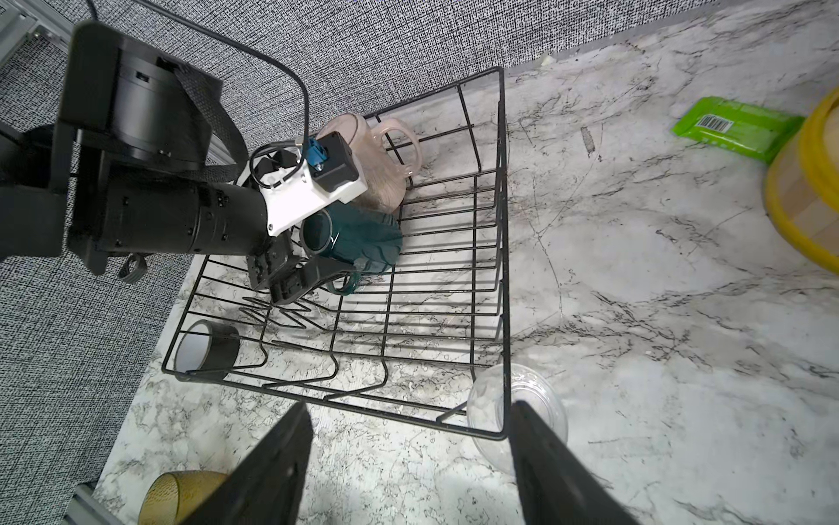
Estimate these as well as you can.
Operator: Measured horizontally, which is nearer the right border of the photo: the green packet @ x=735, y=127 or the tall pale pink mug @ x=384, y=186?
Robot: the green packet
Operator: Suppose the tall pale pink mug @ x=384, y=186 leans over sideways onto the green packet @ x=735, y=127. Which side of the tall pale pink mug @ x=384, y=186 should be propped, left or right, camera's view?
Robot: right
